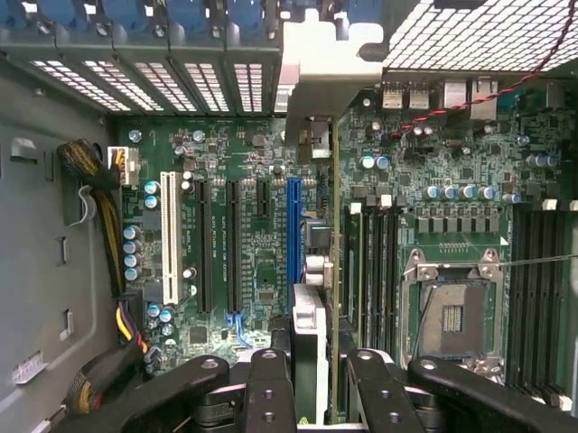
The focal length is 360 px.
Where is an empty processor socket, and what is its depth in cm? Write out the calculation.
Pixel: (452, 315)
Opposite edges: (424, 317), (484, 320)
Size in pixels = sqrt((484 - 424)^2 + (320 - 317)^2) = 60 px
True size: about 4.6 cm
Distance from the camera = focal length * true size / size in pixels = 360 * 4.6 / 60 = 27.6 cm
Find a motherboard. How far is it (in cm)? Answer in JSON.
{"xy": [433, 170], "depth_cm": 25.0}
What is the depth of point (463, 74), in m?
0.21
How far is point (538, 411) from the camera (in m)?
0.08
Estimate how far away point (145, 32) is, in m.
0.13
